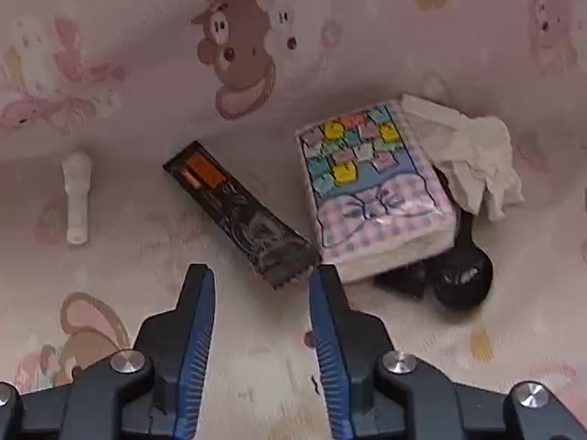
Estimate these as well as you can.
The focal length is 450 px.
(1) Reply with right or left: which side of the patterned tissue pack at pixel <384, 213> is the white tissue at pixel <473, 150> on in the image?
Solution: right
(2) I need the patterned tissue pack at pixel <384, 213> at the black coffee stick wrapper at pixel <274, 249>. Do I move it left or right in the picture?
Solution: left
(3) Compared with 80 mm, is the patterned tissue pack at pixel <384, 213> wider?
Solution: no
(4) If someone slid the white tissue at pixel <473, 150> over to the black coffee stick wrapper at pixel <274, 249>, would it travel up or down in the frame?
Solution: down
